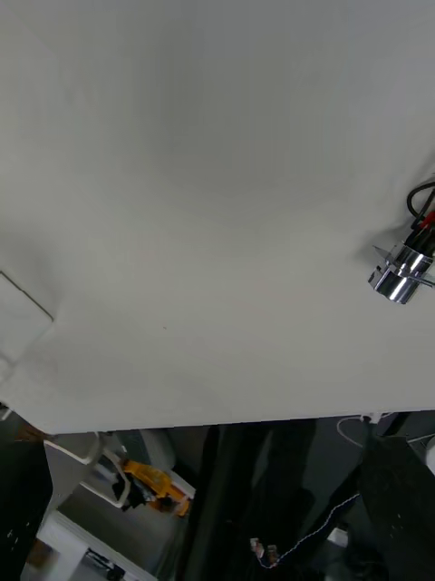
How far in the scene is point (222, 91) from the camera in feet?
0.634

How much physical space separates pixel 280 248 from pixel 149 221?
0.104 metres

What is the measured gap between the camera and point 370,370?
11.05 inches

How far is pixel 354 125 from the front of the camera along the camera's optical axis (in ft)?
0.582

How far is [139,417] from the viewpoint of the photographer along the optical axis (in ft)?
1.752

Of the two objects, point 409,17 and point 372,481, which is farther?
point 409,17

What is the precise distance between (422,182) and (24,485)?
20.8cm

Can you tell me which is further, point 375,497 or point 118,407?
point 118,407

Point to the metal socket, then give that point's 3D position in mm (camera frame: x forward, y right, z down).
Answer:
[396, 277], at (192, 99, -6)

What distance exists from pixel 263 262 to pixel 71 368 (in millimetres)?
385

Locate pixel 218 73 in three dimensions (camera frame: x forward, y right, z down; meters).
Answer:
(0.188, 0.002, -0.115)

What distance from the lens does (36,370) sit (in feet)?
1.926

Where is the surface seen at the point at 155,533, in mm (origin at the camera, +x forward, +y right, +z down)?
(2996, -502, 2081)

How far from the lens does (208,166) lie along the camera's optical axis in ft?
0.742

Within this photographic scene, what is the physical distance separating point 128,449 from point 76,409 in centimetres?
101.5

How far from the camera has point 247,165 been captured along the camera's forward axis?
21.5cm

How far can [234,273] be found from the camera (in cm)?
27.5

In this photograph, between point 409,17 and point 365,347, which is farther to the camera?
point 365,347
